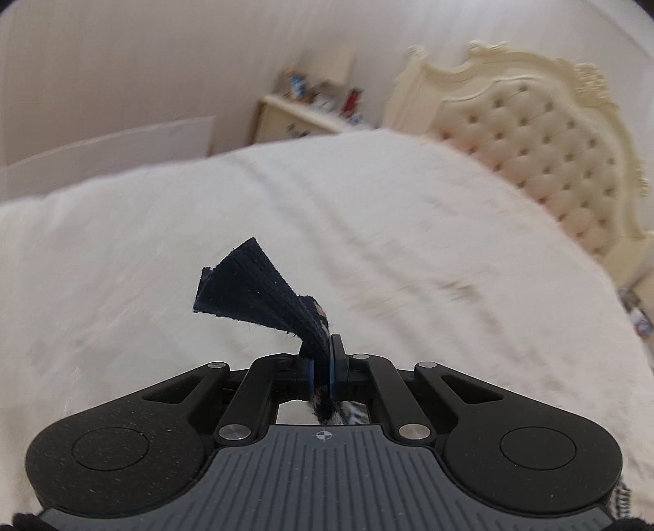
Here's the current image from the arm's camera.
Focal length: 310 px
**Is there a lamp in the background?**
Yes, there is.

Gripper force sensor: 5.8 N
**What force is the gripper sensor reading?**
The gripper force sensor reads 5.8 N.

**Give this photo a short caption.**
Gripper holding dark cloth in a bedroom

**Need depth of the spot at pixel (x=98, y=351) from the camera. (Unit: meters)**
around 0.180 m

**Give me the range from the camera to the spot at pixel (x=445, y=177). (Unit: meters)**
around 0.923 m

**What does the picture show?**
A black and grey gripper holds a piece of dark fabric in front of a bed with a white cover and an ornate cream headboard.

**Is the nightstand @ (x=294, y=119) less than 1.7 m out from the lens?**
yes

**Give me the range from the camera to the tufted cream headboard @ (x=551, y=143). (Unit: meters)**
around 0.996 m

